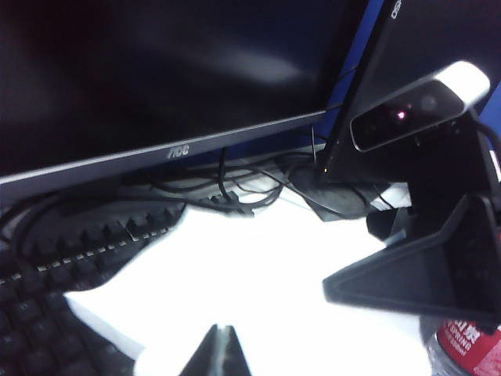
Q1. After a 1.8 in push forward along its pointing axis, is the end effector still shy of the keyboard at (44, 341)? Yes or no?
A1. yes

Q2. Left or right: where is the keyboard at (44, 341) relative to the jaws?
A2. left

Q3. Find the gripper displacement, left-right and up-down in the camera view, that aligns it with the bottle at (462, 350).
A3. right: 7.5 in / down: 7.9 in

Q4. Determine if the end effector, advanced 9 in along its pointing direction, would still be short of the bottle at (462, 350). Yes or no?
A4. no

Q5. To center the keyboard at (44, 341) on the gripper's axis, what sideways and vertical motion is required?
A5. left: 5.2 in / down: 4.8 in

